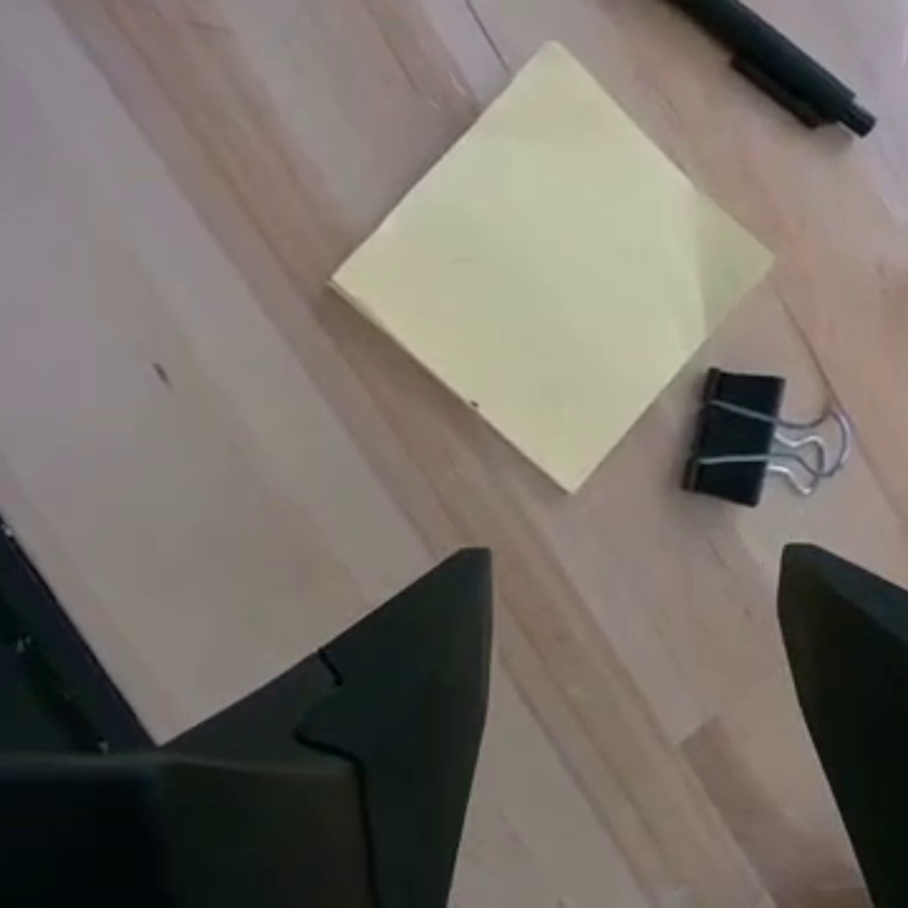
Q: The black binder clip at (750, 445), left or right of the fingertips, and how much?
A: right: 33 mm
